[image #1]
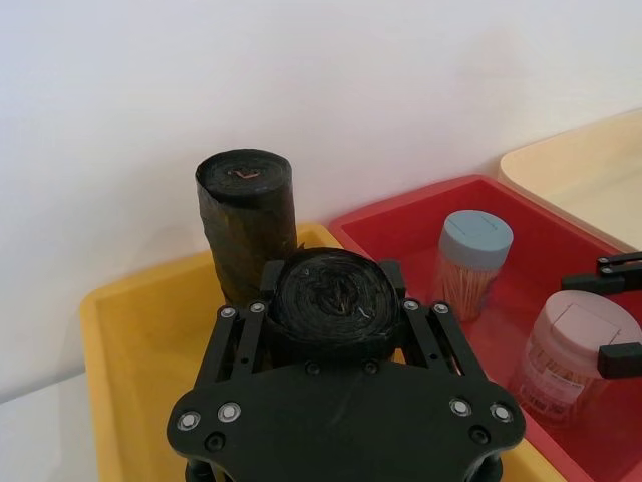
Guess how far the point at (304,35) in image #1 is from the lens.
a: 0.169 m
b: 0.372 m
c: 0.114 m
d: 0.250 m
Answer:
d
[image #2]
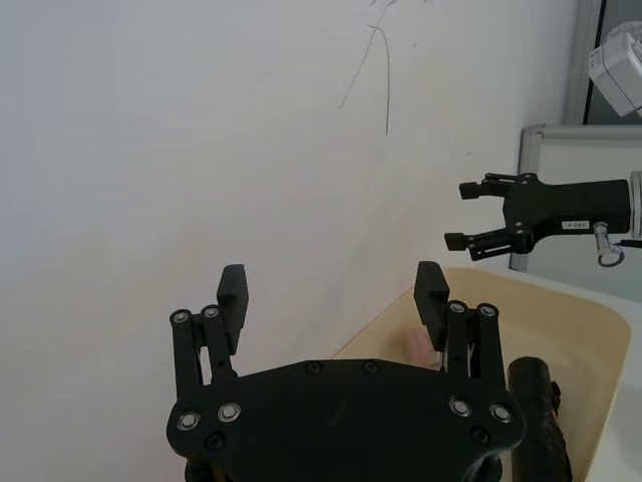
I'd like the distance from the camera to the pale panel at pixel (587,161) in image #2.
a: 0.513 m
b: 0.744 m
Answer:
b
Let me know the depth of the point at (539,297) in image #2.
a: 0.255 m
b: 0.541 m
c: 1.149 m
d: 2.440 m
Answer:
b
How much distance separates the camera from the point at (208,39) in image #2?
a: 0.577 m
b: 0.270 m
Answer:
b
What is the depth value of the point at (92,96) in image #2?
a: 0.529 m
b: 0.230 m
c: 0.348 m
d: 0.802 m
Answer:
b
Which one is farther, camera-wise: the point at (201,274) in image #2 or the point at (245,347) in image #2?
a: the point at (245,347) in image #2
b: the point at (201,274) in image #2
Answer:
a
